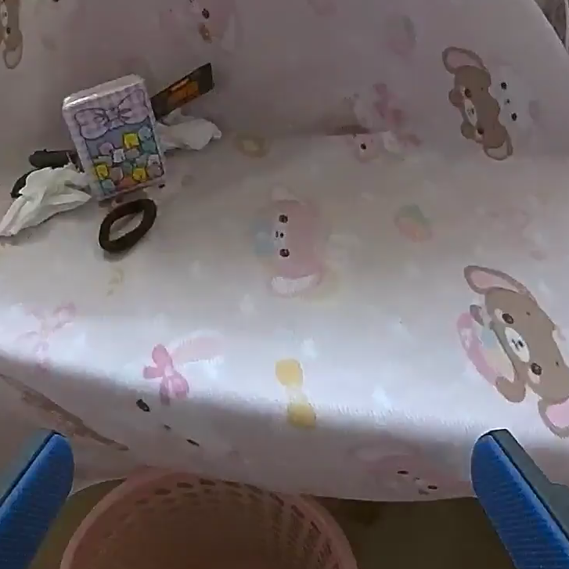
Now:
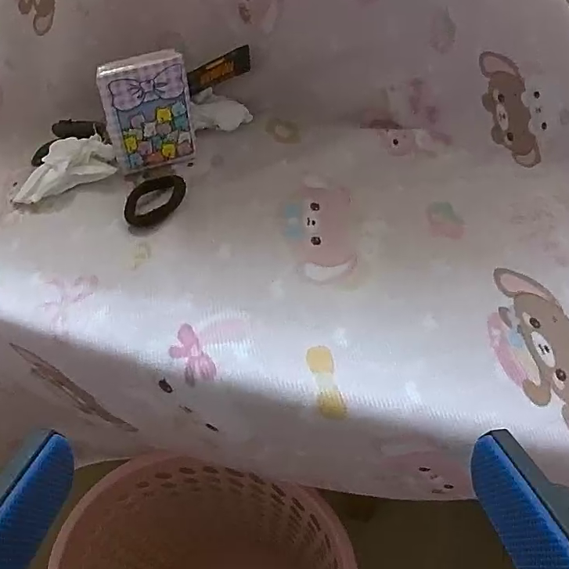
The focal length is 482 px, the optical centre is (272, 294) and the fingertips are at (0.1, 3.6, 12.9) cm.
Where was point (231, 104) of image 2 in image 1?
[199, 123]
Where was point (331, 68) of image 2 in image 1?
[294, 80]
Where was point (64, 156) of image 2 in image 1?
[40, 187]
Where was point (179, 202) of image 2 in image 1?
[150, 225]
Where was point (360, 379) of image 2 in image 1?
[330, 388]
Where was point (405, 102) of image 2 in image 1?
[371, 106]
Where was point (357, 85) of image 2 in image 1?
[321, 95]
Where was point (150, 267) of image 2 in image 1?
[124, 291]
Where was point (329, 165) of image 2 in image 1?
[296, 177]
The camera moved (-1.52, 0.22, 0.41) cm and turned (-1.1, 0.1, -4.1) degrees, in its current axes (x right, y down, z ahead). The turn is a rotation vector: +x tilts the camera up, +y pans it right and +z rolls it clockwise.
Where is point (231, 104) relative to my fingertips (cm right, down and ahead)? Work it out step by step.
In image 1: (199, 123)
Lens distortion: small
With the camera's turn undone = (199, 123) rotated by (1.1, -0.1, 4.1) degrees = (210, 108)
Disparity in x = 210 - 231 = -21 px
Pixels from centre = 210 - 272 = -62 px
Depth = (focal length * move right - pixels from centre * move ahead) / disparity = (482 * (-1.52) - (-62) * 0.41) / (-21) = (-732.64 - (-25.42)) / (-21) = -707.22 / (-21) = 33.7 cm
Right of the camera ~ -3.1 cm
Down from the camera ~ -14.1 cm
Offset = (right, down, depth) - fingertips = (-3.1, -14.1, 33.7) - (0.1, 3.6, 12.9) = (-3.2, -17.7, 20.8) cm
Is that point where the fingertips would close? no
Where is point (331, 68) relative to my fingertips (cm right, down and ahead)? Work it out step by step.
In image 1: (294, 80)
Lens distortion: too large to triangulate
Depth ~ 30.4 cm
Right of the camera ~ 4.0 cm
Down from the camera ~ -15.6 cm
Offset = (right, down, depth) - fingertips = (4.0, -15.6, 30.4) - (0.1, 3.6, 12.9) = (3.9, -19.2, 17.5) cm
Is that point where the fingertips would close? no
